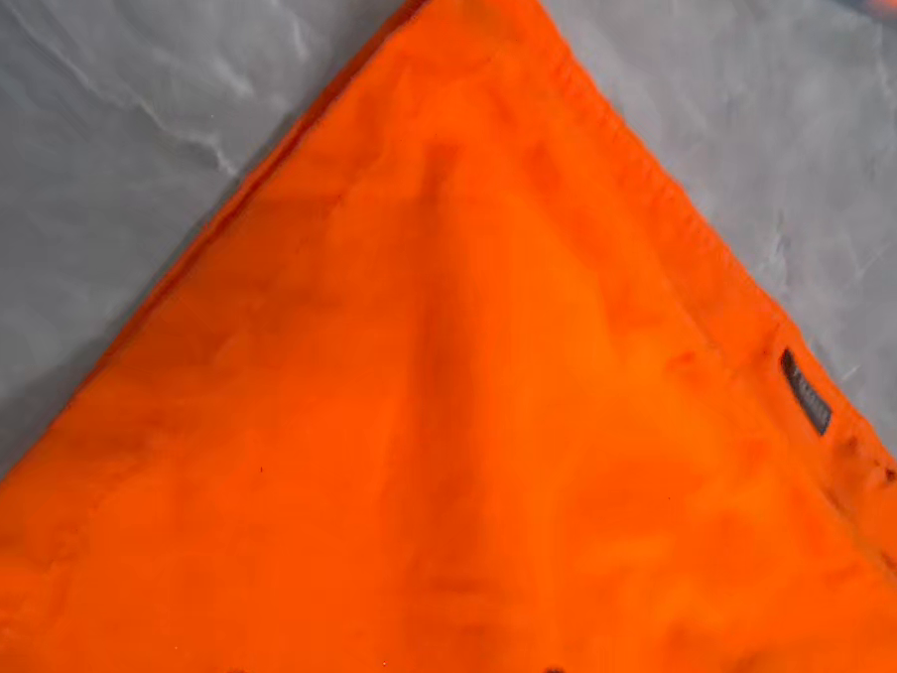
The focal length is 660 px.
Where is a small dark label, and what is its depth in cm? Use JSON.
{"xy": [811, 402], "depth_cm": 28.8}
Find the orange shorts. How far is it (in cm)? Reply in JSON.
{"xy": [441, 452], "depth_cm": 20.4}
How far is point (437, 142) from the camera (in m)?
0.217
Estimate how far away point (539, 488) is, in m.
0.217
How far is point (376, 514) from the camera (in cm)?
19.3
